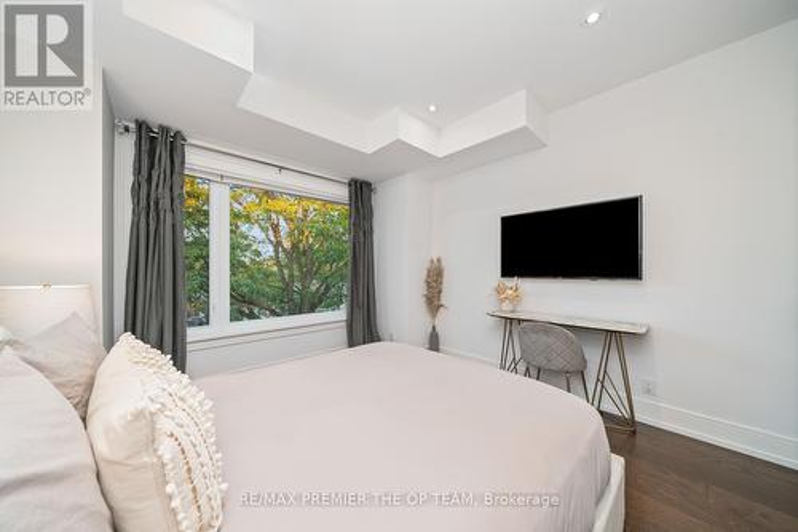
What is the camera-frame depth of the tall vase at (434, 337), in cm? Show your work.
Edge pixels: (435, 323), (432, 351)
Actual size parallel to the image plane ≈ 34.2 cm
Size in pixels = √((435 − 432)² + (351 − 323)²) = 28 px
Focal length ≈ 300 px
Depth = focal length × actual size / size in pixels = 300 × 34.2 / 28 = 366.4 cm
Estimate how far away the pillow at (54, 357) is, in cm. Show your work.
Edge pixels: (11, 341), (86, 413)
Actual size parallel to the image plane ≈ 30.3 cm
Size in pixels = √((86 − 11)² + (413 − 341)²) = 104 px
Depth = focal length × actual size / size in pixels = 300 × 30.3 / 104 = 87.4 cm
